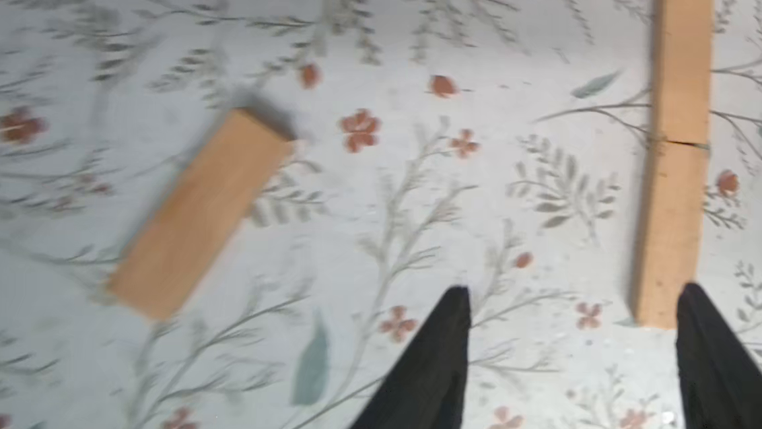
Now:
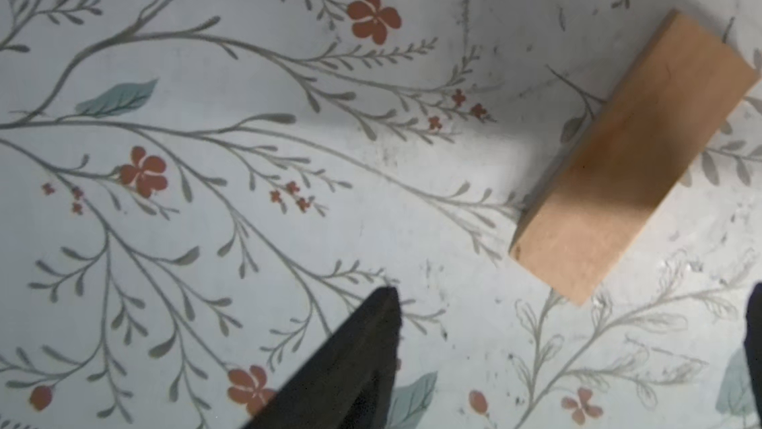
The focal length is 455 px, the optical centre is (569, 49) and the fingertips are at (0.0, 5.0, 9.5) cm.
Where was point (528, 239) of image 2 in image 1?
[118, 276]
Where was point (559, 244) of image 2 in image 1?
[142, 277]
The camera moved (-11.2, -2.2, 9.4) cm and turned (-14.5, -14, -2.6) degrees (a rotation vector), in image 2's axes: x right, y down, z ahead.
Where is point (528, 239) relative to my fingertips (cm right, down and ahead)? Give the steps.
In image 1: (118, 276)
Lens distortion: small
Corrected for the turn = (118, 276) rotated by (14.5, 14, 2.6) degrees = (315, 107)
Shift in x = 315 - 528 = -213 px
Pixels from centre = 315 - 569 = -254 px
Depth = (focal length * move right - pixels from centre * move ahead) / shift = (455 * (-11.2) - (-254) * 9.4) / (-213) = (-5096 - (-2387.6)) / (-213) = -2708.4 / (-213) = 12.7 cm
Right of the camera ≈ -1.1 cm
Down from the camera ≈ 5.0 cm
Offset = (right, down, depth) - fingertips = (-1.1, 5.0, 12.7) - (0.0, 5.0, 9.5) = (-1.1, 0.0, 3.2) cm
Between the fingers? no
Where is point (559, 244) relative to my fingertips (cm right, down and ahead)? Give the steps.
In image 1: (142, 277)
Lens distortion: small
Corrected for the turn = (142, 277) rotated by (14.5, 14, 2.6) degrees = (331, 110)
Shift in x = 331 - 559 = -228 px
Pixels from centre = 331 - 569 = -238 px
Depth = (focal length * move right - pixels from centre * move ahead) / shift = (455 * (-11.2) - (-238) * 9.4) / (-228) = (-5096 - (-2237.2)) / (-228) = -2858.8 / (-228) = 12.5 cm
Right of the camera ≈ -0.3 cm
Down from the camera ≈ 5.0 cm
Offset = (right, down, depth) - fingertips = (-0.3, 5.0, 12.5) - (0.0, 5.0, 9.5) = (-0.3, 0.0, 3.0) cm
Between the fingers? no
